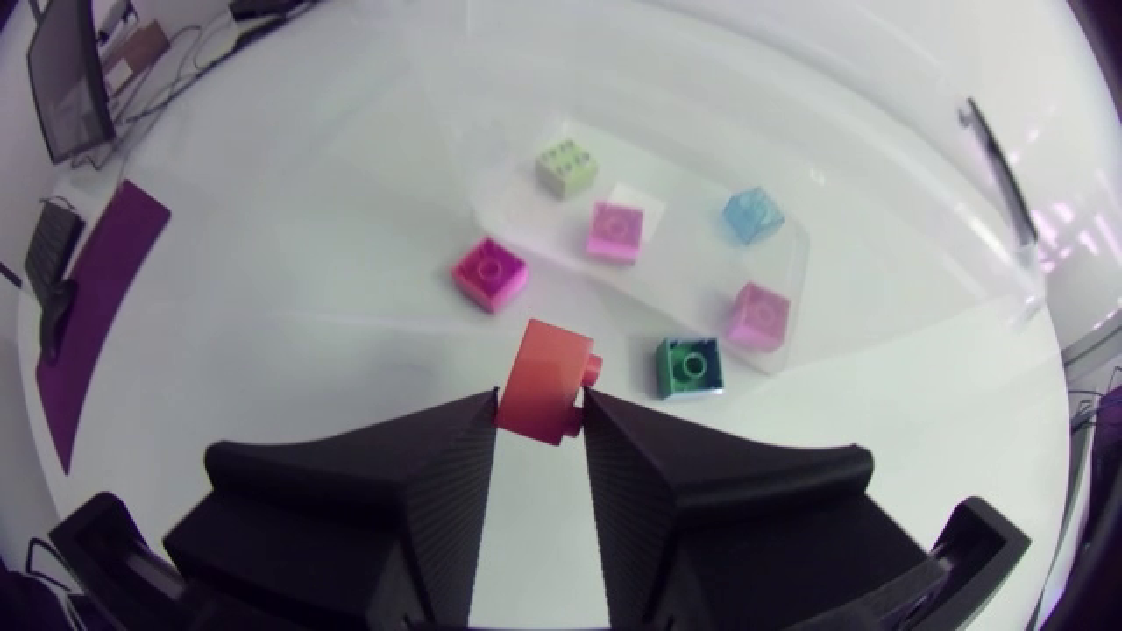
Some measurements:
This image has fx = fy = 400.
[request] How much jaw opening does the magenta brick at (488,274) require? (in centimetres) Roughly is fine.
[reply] About 4cm
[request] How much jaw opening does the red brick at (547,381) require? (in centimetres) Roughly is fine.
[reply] About 2cm
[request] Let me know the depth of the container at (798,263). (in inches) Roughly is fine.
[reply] About 10in
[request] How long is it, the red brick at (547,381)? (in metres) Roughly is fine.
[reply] About 0.03m
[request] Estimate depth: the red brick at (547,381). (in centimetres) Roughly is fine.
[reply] About 11cm
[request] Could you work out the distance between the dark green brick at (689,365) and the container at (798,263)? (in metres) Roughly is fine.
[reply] About 0.14m
